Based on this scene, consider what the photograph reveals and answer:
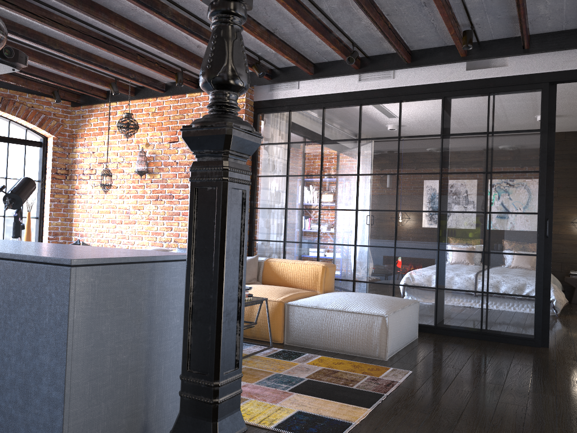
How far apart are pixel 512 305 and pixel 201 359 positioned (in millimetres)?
3792

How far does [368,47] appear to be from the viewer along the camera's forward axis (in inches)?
189

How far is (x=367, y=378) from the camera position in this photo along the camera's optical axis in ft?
10.7

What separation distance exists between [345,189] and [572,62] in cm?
236

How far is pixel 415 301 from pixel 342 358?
3.66ft

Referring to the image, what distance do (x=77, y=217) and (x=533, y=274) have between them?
577 cm

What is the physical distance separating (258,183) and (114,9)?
2.42m

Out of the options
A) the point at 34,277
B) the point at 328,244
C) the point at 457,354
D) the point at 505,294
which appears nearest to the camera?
the point at 34,277

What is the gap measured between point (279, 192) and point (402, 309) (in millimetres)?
2184

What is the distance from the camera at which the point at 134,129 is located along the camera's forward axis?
247 inches

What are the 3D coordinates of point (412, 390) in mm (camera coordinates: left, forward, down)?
(-758, 3050, 1045)

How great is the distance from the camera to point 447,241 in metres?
4.84

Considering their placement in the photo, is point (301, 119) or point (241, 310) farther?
point (301, 119)

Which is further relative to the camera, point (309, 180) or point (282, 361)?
point (309, 180)

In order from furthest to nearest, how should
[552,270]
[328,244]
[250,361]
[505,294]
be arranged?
[552,270], [328,244], [505,294], [250,361]

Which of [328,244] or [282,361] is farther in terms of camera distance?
[328,244]

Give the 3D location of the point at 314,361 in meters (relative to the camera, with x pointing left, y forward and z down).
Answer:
(-0.19, 3.62, 1.02)

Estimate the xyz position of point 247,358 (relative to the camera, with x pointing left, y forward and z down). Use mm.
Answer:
(296, 3622, 1004)

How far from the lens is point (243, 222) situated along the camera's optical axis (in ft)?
5.40

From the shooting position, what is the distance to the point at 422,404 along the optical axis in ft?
9.23

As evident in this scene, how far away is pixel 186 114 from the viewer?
615 centimetres

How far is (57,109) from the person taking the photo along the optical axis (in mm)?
6999

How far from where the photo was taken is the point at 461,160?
15.8 ft
